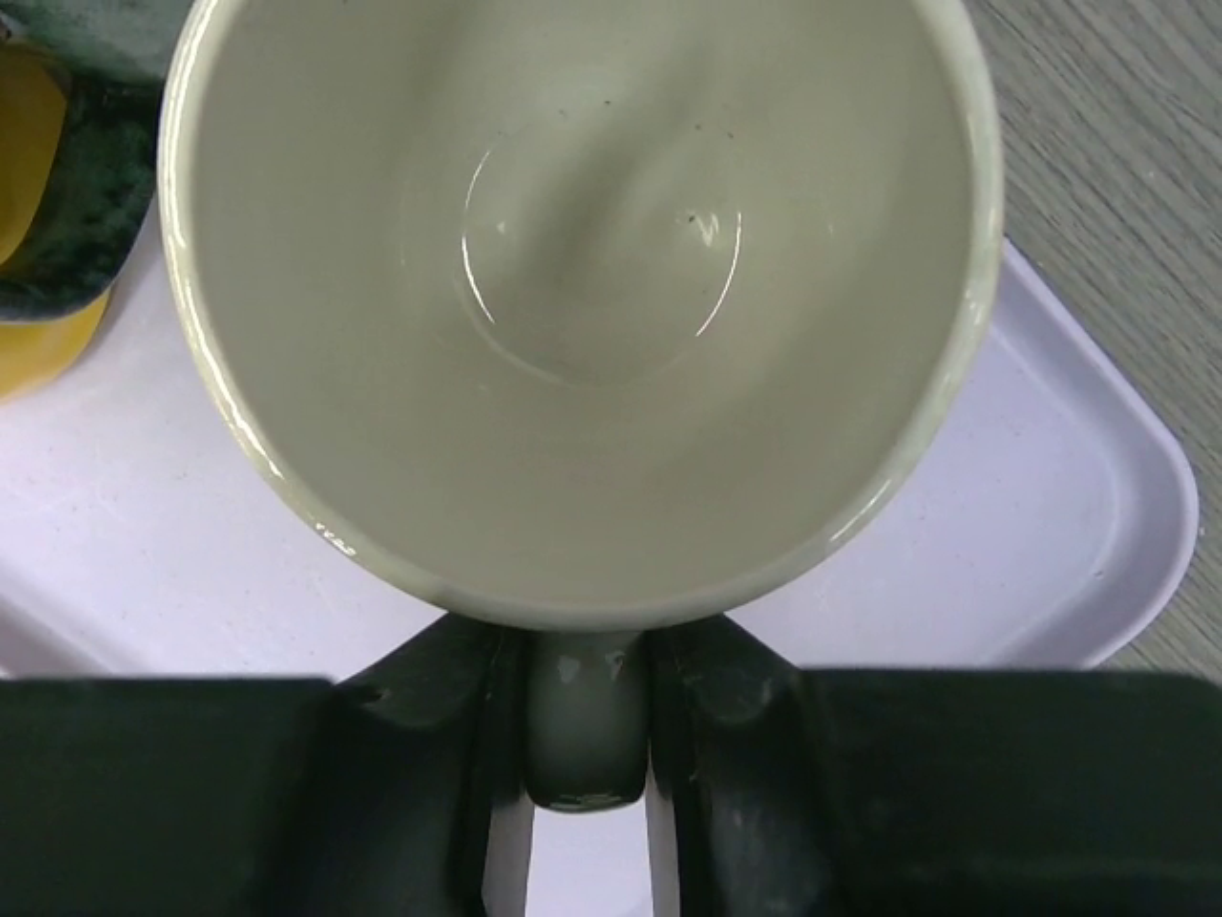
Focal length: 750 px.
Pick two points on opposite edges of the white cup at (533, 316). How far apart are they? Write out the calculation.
Physical size ≈ 8.6 cm
Edges: (182, 316), (986, 316)
Size in the image = 986 - 182 = 804 px
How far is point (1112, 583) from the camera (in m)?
0.17
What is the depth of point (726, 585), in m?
0.08
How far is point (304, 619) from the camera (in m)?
0.18
